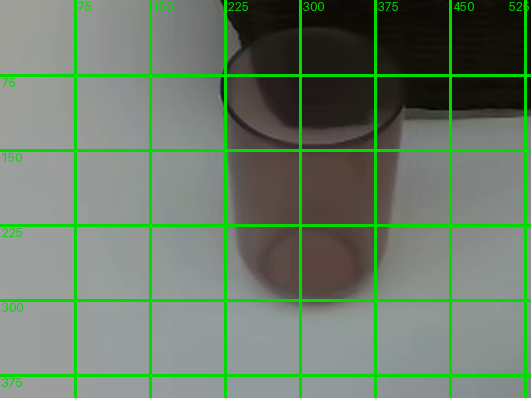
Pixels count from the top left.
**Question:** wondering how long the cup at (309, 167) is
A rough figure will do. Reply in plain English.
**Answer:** Probably 11 centimeters.

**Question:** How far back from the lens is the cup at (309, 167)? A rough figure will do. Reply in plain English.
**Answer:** I'd estimate 40 centimeters.

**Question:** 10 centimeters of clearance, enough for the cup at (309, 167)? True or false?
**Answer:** true

